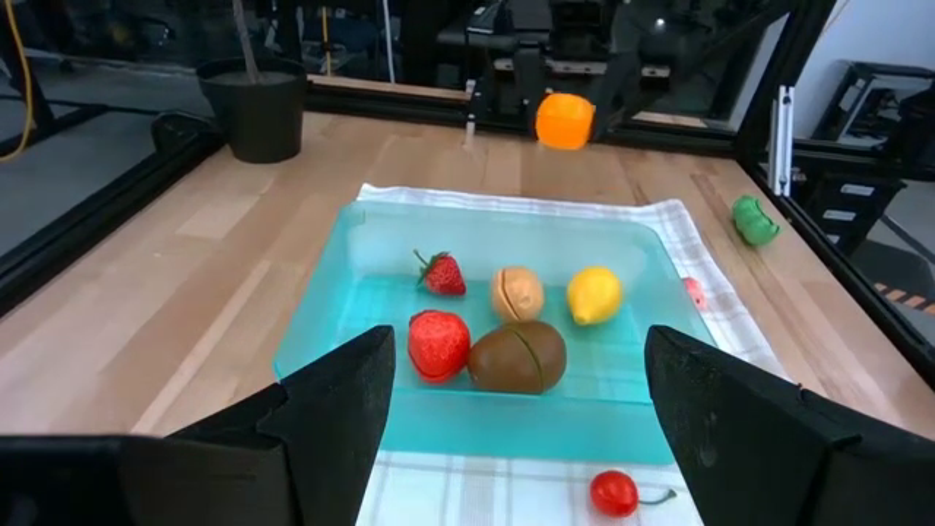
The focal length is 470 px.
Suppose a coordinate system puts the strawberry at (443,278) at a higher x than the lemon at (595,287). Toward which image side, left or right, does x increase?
left

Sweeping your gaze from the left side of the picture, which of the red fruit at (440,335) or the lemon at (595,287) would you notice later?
the lemon

